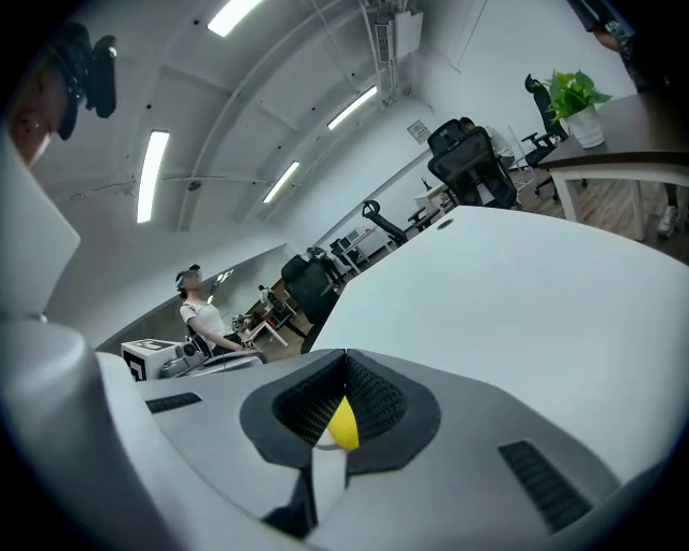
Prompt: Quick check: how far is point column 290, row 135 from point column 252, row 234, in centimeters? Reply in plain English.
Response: Best guess: 282 centimeters.

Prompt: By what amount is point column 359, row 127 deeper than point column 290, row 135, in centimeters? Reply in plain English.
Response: 64 centimeters more distance.

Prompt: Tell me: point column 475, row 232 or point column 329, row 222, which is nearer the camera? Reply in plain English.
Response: The nearer one is point column 475, row 232.

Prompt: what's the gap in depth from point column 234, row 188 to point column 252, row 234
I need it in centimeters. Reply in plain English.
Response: Around 124 centimeters, I think.

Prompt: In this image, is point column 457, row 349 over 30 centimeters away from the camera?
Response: No.

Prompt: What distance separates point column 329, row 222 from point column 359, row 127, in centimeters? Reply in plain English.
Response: About 278 centimeters.

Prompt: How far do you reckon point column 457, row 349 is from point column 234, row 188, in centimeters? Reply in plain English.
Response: Roughly 439 centimeters in a straight line.

